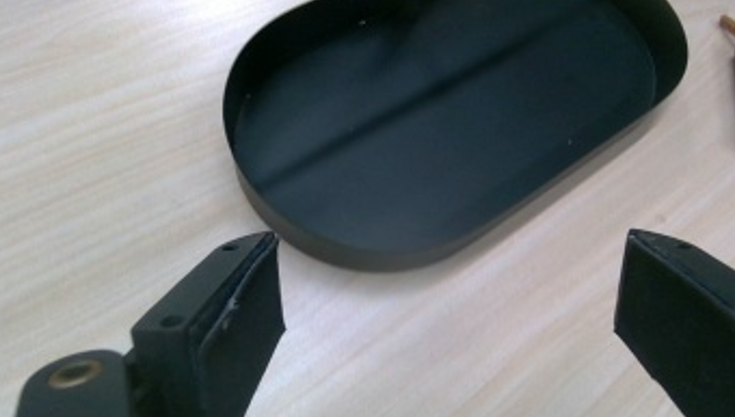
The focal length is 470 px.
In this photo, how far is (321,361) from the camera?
0.204m

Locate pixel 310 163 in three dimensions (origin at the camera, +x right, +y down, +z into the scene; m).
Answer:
(-0.029, -0.023, 0.248)

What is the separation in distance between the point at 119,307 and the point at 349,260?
0.100m

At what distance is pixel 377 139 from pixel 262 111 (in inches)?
2.48

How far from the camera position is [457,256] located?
233mm

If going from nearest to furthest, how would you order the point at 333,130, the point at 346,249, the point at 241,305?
the point at 241,305 → the point at 346,249 → the point at 333,130

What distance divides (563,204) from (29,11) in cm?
31.2

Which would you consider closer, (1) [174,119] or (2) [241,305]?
(2) [241,305]

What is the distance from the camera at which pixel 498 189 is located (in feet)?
0.832

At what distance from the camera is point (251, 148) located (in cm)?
24.8

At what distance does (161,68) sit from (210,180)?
77 millimetres

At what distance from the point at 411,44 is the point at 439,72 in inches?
1.03

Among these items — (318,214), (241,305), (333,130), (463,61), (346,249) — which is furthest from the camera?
(463,61)

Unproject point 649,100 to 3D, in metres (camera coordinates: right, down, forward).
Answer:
(0.184, -0.071, 0.295)

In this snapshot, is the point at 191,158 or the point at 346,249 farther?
the point at 191,158

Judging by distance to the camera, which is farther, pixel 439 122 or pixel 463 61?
pixel 463 61

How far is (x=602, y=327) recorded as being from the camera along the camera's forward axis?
0.733 ft

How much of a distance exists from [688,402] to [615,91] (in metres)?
0.269

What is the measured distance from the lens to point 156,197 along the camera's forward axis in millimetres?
233

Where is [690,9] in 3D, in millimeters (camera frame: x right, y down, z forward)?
(248, -153, 346)

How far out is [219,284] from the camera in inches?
3.05

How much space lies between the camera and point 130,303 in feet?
0.685

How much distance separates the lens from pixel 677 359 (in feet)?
0.248
